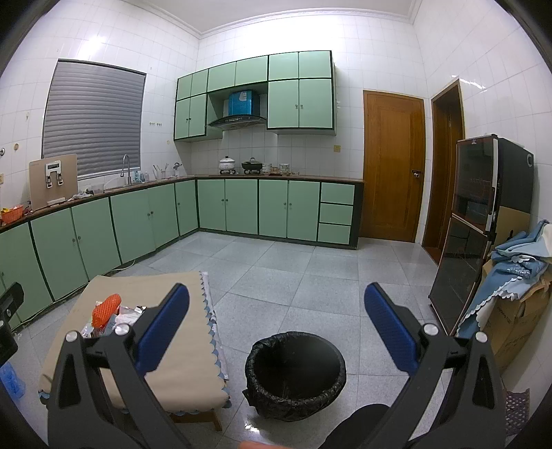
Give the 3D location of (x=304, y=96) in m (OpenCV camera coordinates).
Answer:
(0.316, -1.521, 2.130)

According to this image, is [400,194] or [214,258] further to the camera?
[400,194]

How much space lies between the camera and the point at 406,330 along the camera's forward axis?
0.075 m

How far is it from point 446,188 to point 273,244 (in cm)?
246.2

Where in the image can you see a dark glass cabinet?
[473,228]

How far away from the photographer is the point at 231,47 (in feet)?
8.318

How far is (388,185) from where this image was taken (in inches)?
99.23

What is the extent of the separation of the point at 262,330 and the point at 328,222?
151.2 cm

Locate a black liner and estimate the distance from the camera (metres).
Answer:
[296, 375], 0.759 metres

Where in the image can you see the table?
(186, 373)

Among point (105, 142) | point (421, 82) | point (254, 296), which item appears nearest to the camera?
point (254, 296)

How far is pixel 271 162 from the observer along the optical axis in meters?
2.894

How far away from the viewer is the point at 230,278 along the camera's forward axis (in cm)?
175.8

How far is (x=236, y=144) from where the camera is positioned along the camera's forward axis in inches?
117.30

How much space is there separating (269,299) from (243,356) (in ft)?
1.845

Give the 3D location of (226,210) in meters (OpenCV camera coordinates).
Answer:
(-0.672, -0.205, 2.714)

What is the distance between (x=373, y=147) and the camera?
245.6 cm

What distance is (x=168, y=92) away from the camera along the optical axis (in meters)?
2.431

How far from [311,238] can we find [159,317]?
2423 millimetres

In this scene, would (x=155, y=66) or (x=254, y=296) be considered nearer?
(x=254, y=296)
